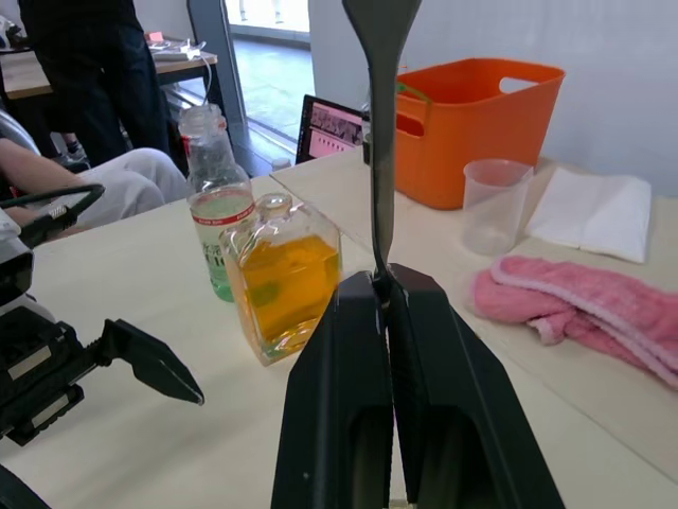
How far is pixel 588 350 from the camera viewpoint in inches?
14.04

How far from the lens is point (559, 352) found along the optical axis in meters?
0.358

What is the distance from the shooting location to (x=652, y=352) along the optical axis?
0.328 m

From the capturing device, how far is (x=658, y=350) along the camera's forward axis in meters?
0.326

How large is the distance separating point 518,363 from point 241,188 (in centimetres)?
29.2

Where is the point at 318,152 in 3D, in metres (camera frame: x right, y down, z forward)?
(-0.053, -0.268, 1.120)

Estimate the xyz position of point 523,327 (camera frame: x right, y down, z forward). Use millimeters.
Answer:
(171, 69, 382)

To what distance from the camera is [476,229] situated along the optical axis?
472 mm

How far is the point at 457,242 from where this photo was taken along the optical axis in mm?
508

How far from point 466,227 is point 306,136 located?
0.750m

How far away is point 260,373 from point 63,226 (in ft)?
0.630

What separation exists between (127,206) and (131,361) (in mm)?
788

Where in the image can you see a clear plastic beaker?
(497,205)

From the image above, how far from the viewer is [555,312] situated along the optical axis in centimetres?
36.2

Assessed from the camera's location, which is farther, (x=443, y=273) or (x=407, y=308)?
(x=443, y=273)

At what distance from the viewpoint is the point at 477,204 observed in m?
0.457

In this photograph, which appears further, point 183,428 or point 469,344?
point 183,428

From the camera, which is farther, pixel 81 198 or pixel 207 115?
pixel 207 115

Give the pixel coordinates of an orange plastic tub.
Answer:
(477, 121)
